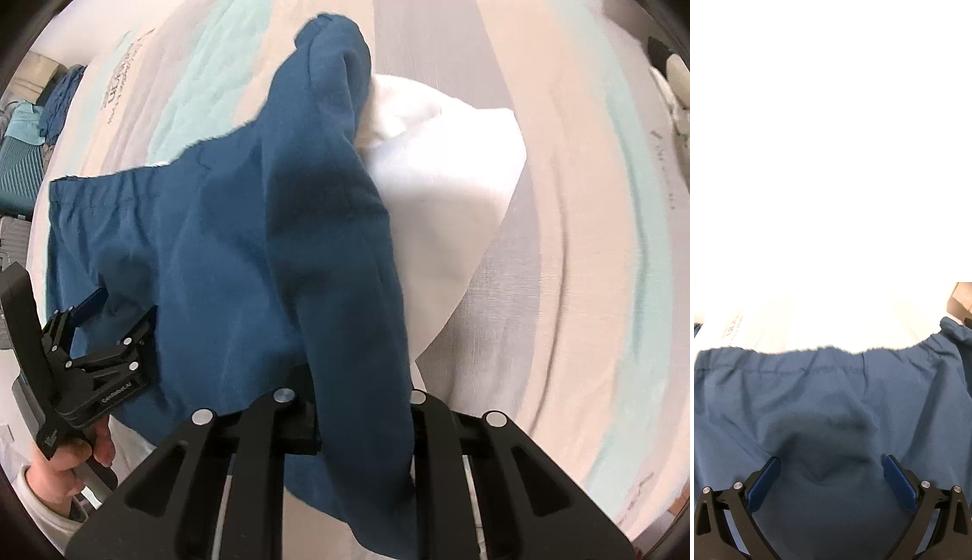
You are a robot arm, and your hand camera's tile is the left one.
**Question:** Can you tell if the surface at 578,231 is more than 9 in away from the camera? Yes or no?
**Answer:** No

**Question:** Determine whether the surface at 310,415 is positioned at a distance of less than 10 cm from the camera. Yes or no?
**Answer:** Yes

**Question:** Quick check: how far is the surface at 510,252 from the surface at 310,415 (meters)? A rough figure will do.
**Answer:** They're about 0.14 m apart.

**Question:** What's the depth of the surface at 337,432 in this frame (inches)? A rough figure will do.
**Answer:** It's roughly 3 in from the lens.

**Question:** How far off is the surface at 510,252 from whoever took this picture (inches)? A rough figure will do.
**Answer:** Approximately 5 in.

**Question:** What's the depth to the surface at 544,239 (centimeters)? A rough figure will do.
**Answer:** Roughly 13 cm.

